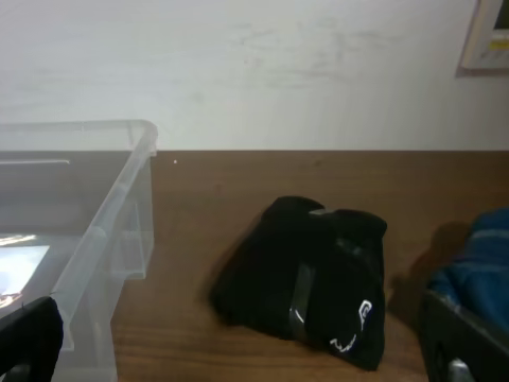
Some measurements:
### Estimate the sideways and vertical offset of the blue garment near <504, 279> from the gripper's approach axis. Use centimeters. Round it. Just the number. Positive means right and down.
(+22, +10)

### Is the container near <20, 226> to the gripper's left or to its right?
left

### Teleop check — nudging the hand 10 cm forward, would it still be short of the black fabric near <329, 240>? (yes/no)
yes

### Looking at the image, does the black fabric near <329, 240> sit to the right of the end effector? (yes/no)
yes

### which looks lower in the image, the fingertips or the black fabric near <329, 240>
the fingertips

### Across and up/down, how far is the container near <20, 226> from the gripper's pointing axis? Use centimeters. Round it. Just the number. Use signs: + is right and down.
(-24, +14)

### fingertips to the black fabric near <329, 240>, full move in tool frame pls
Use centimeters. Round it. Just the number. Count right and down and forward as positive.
(+9, +10, +19)

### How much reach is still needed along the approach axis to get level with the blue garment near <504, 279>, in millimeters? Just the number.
141

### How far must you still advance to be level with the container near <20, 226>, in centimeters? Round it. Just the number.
28

